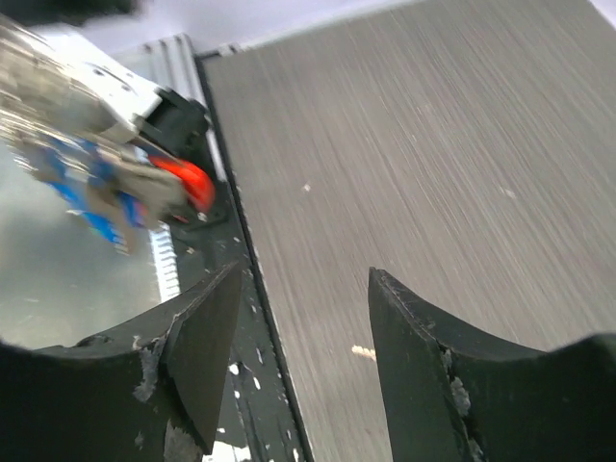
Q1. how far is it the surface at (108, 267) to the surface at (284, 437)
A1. 13.2 inches

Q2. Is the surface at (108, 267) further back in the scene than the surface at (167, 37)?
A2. no

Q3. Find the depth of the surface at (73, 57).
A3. 16.6 inches

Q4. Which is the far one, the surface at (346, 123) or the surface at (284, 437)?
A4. the surface at (346, 123)

